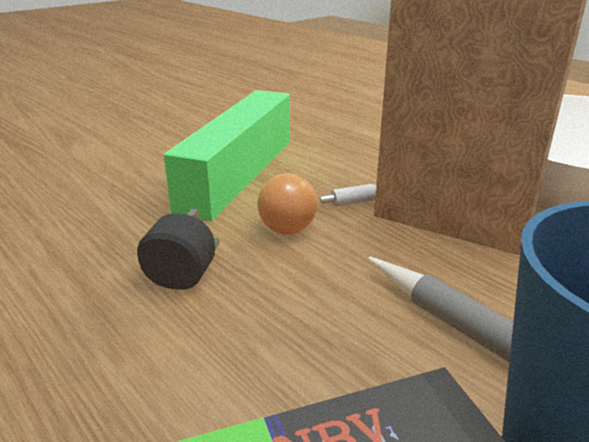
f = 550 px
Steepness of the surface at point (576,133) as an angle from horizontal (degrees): 56
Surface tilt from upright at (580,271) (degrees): 7
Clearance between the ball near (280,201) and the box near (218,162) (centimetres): 3.3
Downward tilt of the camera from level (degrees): 30
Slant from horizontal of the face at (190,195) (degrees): 90
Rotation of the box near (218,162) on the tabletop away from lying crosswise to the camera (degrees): 70
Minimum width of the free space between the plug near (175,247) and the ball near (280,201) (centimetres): 3.2
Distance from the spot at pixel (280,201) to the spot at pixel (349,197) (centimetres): 7.3
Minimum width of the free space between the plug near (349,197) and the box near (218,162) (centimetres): 6.2
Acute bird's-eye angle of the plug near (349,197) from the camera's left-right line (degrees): 18
